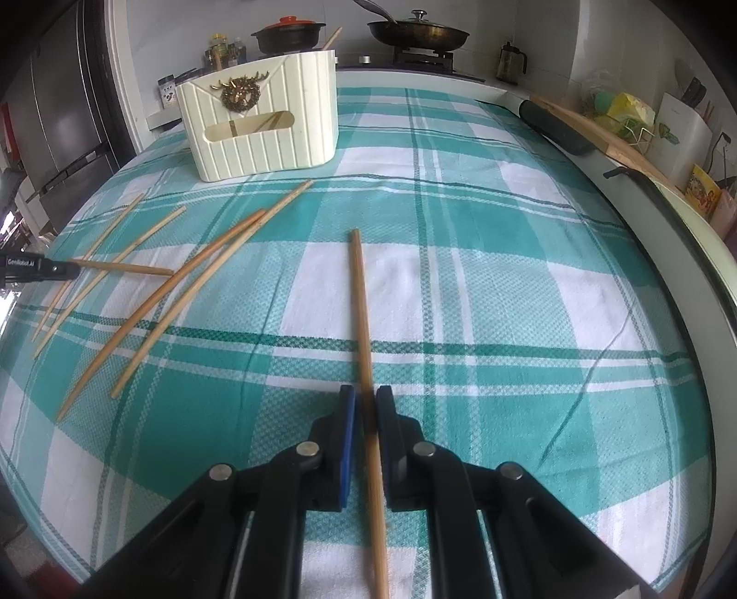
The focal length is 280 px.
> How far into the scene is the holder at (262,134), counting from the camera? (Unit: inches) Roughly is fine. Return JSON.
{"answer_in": 9}
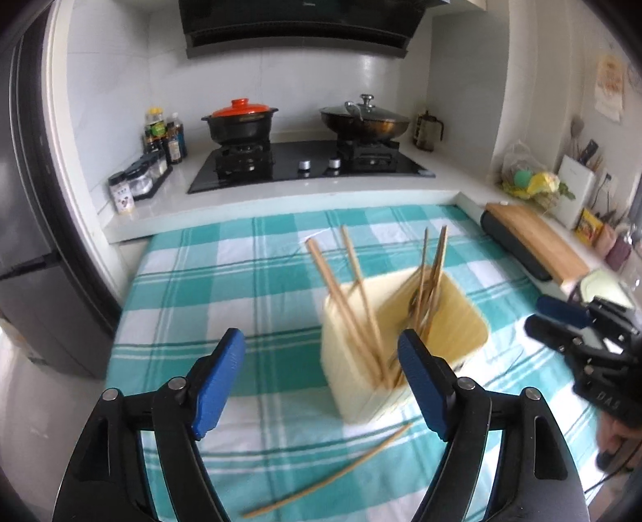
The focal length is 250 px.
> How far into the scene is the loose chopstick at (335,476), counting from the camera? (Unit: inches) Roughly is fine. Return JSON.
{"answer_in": 8}
